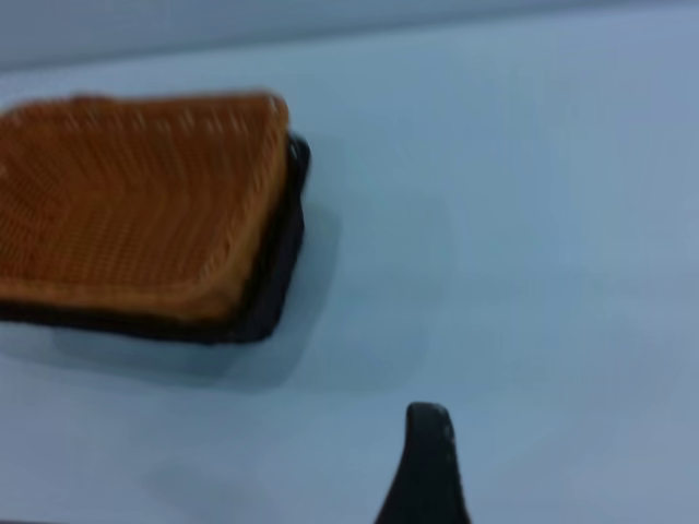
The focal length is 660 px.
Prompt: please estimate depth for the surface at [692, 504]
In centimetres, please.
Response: about 10.9 cm

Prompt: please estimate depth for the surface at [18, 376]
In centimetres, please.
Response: about 56.2 cm

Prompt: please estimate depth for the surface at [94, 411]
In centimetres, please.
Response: about 52.9 cm

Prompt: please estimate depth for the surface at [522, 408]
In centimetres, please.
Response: about 45.5 cm

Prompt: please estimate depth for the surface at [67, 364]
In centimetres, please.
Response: about 55.8 cm

